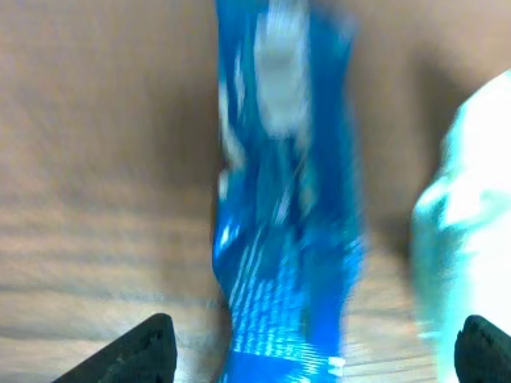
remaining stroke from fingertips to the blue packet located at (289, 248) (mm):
53
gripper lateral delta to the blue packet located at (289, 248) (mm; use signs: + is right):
-8
